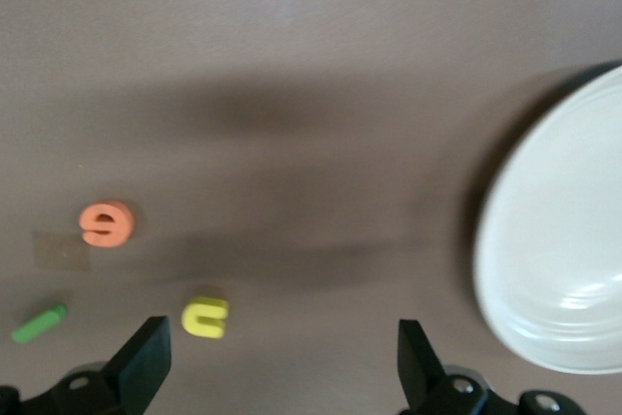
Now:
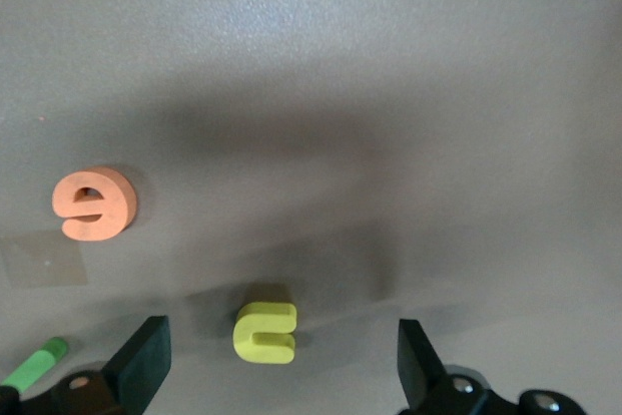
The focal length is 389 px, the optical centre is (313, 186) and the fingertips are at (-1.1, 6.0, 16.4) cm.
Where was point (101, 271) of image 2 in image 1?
[101, 264]
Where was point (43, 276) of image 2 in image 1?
[59, 262]
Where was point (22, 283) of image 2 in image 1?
[43, 264]
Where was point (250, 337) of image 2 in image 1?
[194, 318]
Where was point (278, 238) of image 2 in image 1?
[227, 253]
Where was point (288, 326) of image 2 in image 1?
[221, 314]
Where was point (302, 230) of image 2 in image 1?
[246, 247]
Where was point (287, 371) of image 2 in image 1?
[216, 343]
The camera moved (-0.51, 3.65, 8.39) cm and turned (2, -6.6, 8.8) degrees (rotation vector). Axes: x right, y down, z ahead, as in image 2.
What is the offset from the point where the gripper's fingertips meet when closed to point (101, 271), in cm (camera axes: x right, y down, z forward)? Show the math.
Same point in image 1: (101, 264)
Lens distortion: small
Corrected for the turn = (101, 264) rotated by (-2, 6.6, -8.8) degrees = (169, 301)
Shift in x = 169 − 101 = 68 px
Pixels from centre = 169 − 313 = -144 px
Depth = (focal length × move right − pixels from centre × move ahead) ÷ shift = (389 × (-0.51) − (-144) × 8.39) ÷ 68 = (-198.39 − (-1208.16)) ÷ 68 = 1009.77 ÷ 68 = 14.8 cm
Right of the camera = (x − centre x) × depth ÷ focal length = (101 − 313) × 14.8 ÷ 389 = -8.1 cm
Down from the camera = (y − centre y) × depth ÷ focal length = (271 − 186) × 14.8 ÷ 389 = 3.2 cm
Offset = (right, down, depth) − fingertips = (-8.1, 3.2, 14.8) − (-1.1, 6.0, 16.4) = (-7.0, -2.8, -1.6) cm
Would the fingertips close on that exact spot? no
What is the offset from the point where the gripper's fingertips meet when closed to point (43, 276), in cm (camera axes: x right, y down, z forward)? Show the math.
Same point in image 1: (59, 262)
Lens distortion: small
Corrected for the turn = (59, 262) rotated by (-2, 6.6, -8.8) degrees = (131, 304)
Shift in x = 131 − 43 = 88 px
Pixels from centre = 131 − 313 = -182 px
Depth = (focal length × move right − pixels from centre × move ahead) ÷ shift = (389 × (-0.51) − (-182) × 8.39) ÷ 88 = (-198.39 − (-1526.98)) ÷ 88 = 1328.59 ÷ 88 = 15.1 cm
Right of the camera = (x − centre x) × depth ÷ focal length = (43 − 313) × 15.1 ÷ 389 = -10.5 cm
Down from the camera = (y − centre y) × depth ÷ focal length = (276 − 186) × 15.1 ÷ 389 = 3.5 cm
Offset = (right, down, depth) − fingertips = (-10.5, 3.5, 15.1) − (-1.1, 6.0, 16.4) = (-9.4, -2.5, -1.3) cm
Would the fingertips close on that exact spot? no
